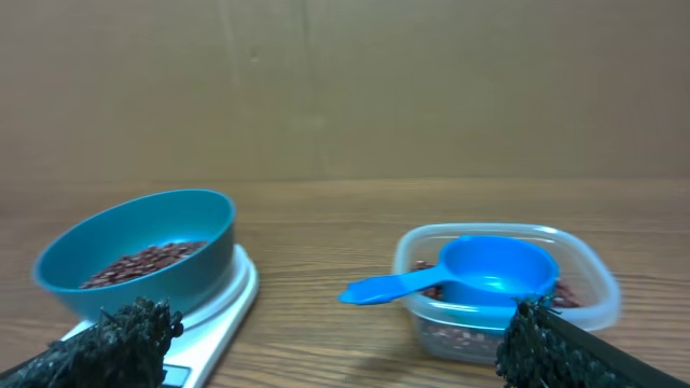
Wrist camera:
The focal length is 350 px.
What is the lateral distance, with direction, from the gripper tips to the bowl at pixel (178,216)? I need it in mm.

192 millimetres left

how far to the scale at pixel (211,322) from gripper tips in each direction
I need it in mm.

120 millimetres left, 170 millimetres down, 168 millimetres forward

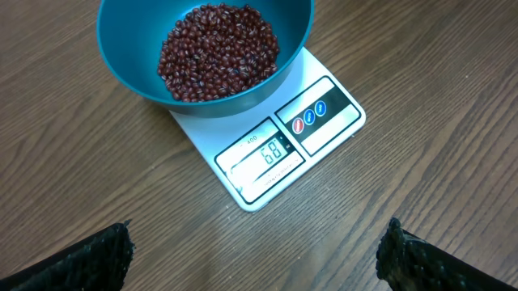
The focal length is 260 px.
What is the lateral distance, with direction, from the gripper tips to the bowl at pixel (135,21)? I need it in mm.

112 millimetres left

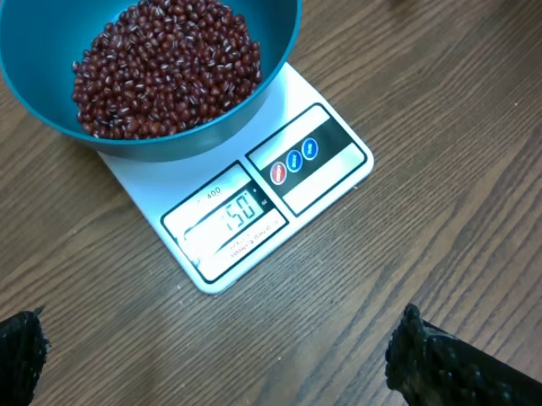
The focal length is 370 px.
What is the lateral distance, with direction, from the gripper tips to the scale at pixel (226,201)? I need it in mm.

2 millimetres right

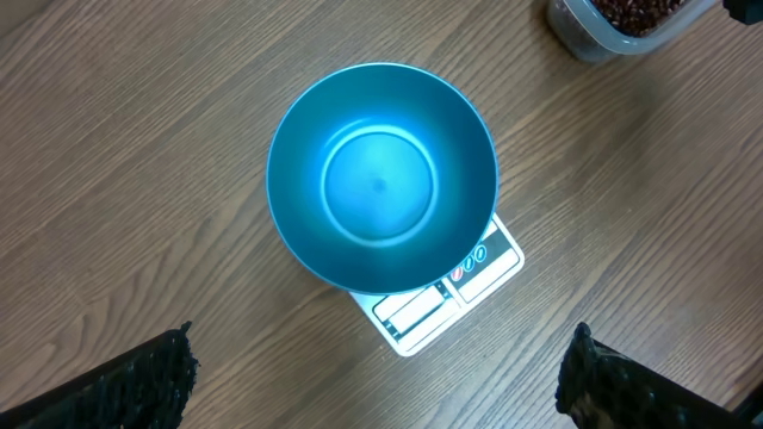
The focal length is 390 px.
What is the lateral distance, with direction, from the gripper tips to the white scale at pixel (411,316)? I need it in mm.

27 millimetres right

